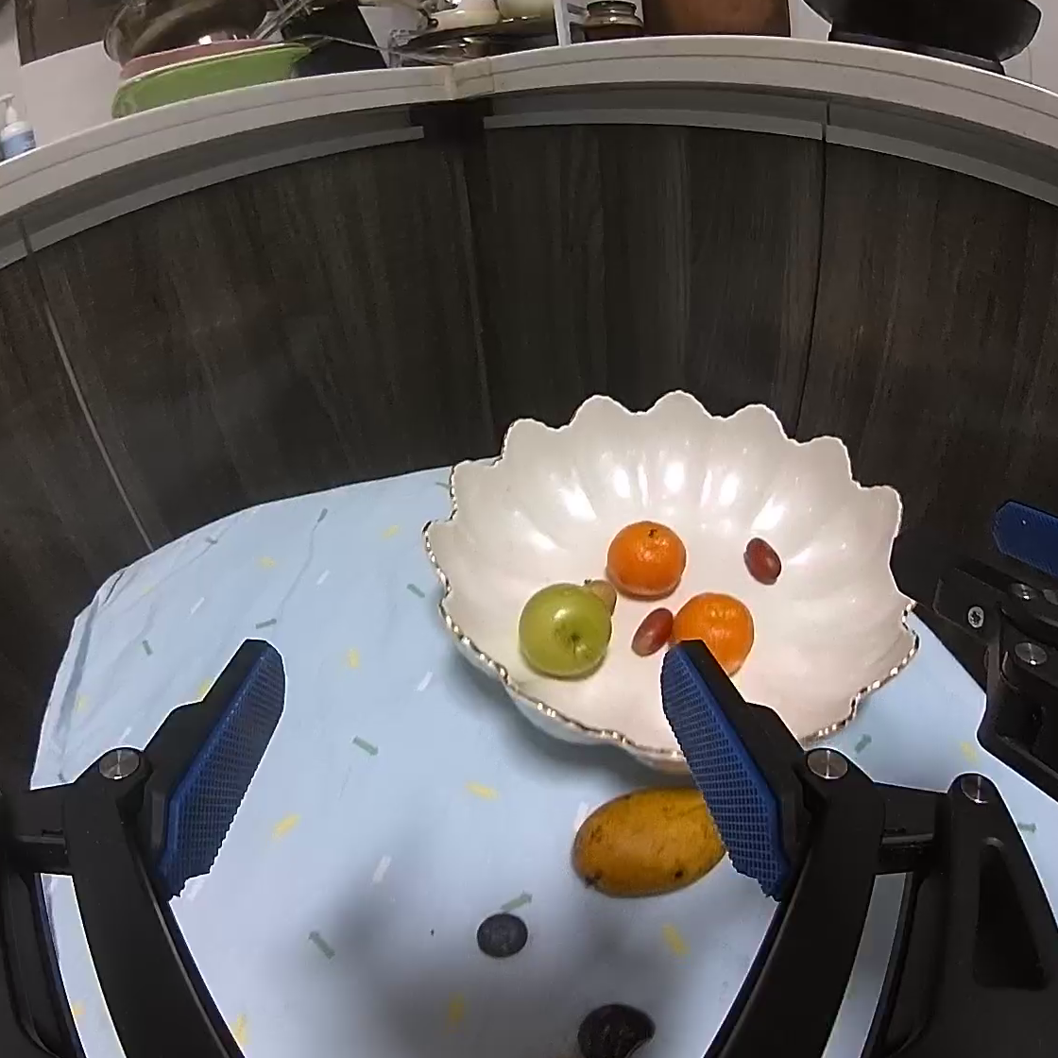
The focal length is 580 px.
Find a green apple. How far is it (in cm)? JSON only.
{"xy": [565, 620], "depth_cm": 28.3}
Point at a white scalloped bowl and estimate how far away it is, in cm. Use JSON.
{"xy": [538, 513], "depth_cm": 39.1}
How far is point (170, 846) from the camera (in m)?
0.060
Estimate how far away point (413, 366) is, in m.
0.634
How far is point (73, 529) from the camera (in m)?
0.416
